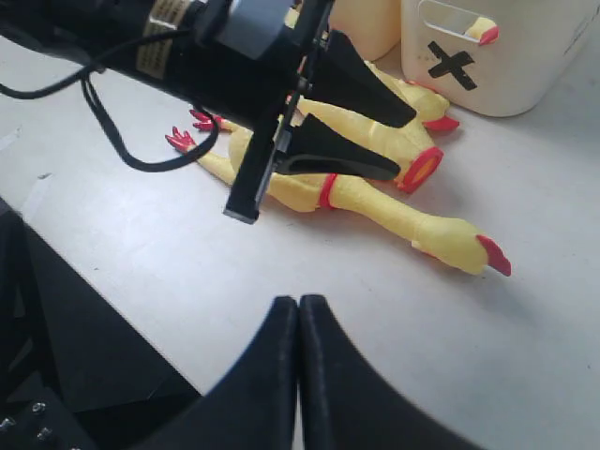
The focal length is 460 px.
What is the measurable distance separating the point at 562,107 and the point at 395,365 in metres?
0.323

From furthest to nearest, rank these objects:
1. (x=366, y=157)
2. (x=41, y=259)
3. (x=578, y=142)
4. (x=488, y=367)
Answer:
(x=41, y=259) → (x=578, y=142) → (x=488, y=367) → (x=366, y=157)

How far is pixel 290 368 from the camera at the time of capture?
0.272 ft

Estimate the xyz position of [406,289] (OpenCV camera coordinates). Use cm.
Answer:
(9.2, 7.1, 39.2)

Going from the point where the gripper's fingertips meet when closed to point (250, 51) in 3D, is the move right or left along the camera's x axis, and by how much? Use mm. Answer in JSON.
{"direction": "left", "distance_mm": 21}

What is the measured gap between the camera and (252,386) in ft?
0.248

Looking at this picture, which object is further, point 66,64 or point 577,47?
point 66,64

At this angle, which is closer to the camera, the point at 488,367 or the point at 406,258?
the point at 488,367

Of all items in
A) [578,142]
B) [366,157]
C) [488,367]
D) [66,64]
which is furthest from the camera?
[66,64]

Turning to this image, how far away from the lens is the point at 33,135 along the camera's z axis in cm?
57.6

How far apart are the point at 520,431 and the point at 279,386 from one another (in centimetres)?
31.9

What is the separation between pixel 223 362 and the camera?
37.8 centimetres

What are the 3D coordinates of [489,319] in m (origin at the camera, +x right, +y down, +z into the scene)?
(0.152, 0.090, 0.369)

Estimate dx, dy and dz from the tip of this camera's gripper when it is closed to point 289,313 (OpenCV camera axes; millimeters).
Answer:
(-1, -8, -17)

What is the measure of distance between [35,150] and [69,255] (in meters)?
0.175

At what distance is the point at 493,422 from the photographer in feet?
1.075

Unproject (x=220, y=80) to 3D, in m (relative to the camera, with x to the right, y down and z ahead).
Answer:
(-0.037, -0.060, 0.222)

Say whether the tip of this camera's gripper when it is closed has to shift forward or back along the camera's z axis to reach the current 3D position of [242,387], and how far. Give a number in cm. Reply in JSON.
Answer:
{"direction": "back", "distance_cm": 4.5}

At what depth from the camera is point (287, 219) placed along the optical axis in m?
0.449

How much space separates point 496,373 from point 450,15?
12.16 inches

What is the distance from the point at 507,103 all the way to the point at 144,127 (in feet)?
1.321

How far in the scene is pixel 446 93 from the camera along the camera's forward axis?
1.621 ft

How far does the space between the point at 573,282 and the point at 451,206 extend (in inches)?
4.51

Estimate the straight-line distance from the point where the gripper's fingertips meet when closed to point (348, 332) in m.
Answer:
0.271

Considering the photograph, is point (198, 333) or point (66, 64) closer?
point (198, 333)

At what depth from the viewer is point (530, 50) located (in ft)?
1.329

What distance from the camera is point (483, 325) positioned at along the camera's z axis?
36.7 centimetres
